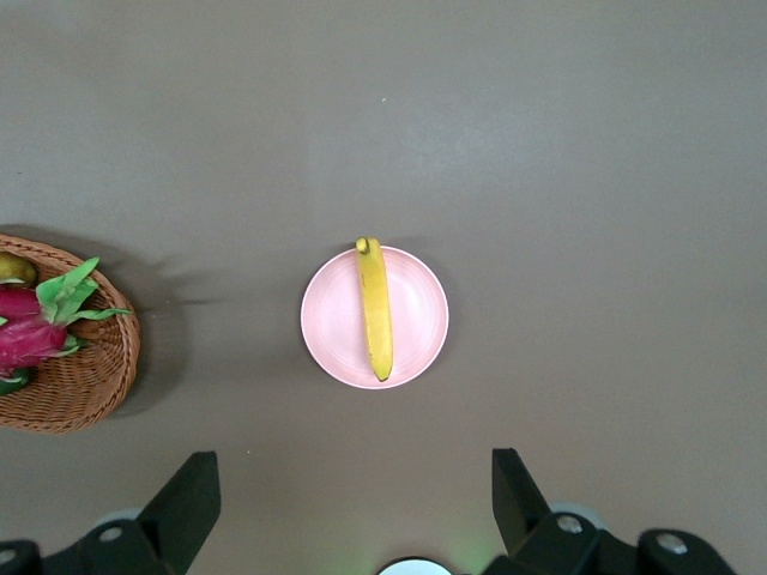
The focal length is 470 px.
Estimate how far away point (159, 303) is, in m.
0.637
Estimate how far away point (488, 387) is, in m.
0.667
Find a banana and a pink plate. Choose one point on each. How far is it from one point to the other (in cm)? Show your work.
Banana: at (372, 268), depth ≈ 59.0 cm
Pink plate: at (331, 308), depth ≈ 63.2 cm
Offset in the image plane ≈ 7.7 cm
Depth offset = 63.2 - 59.0 = 4.2 cm
Total distance = sqrt(offset in the image plane^2 + depth offset^2) = sqrt(7.7^2 + 4.2^2) = 8.8 cm
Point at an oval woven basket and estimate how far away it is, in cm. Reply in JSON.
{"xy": [76, 389], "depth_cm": 63.1}
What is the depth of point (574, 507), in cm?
70.1
